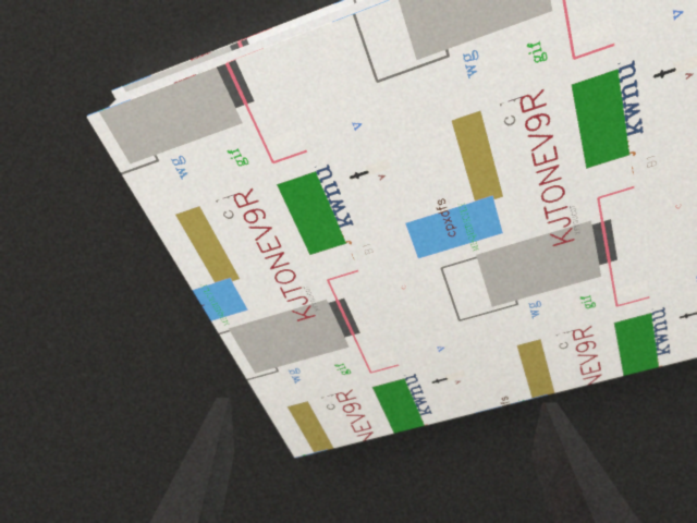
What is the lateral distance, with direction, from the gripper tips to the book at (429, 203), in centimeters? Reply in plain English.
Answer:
I need to move sideways to line up with the book at (429, 203), and the move is 1.4 cm right.
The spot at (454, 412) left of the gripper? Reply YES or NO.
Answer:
NO
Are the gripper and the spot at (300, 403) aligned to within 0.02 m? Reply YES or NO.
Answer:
NO
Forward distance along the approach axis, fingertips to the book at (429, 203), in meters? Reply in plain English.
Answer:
In the pointing direction, the distance still to close between the jaws and the book at (429, 203) is 0.053 m.
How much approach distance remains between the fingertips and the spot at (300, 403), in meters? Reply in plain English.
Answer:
To be level with the spot at (300, 403), the gripper must still advance 0.059 m.
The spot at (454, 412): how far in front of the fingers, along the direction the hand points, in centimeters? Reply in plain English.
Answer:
Projected onto the approach axis, the distance from the fingertips to the spot at (454, 412) comes to 5.9 cm.
